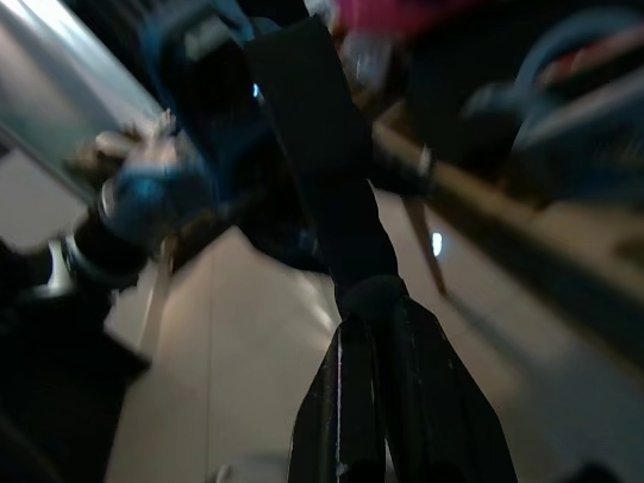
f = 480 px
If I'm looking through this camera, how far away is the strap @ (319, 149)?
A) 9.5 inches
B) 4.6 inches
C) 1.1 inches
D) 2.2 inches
B) 4.6 inches
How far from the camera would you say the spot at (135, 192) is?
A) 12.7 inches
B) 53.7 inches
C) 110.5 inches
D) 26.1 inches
A) 12.7 inches
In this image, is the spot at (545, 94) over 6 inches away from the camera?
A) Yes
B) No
A) Yes
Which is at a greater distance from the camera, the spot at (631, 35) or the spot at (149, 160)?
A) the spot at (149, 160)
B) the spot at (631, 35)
A) the spot at (149, 160)
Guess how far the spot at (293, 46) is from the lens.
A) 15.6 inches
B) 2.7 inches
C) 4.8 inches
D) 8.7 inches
C) 4.8 inches
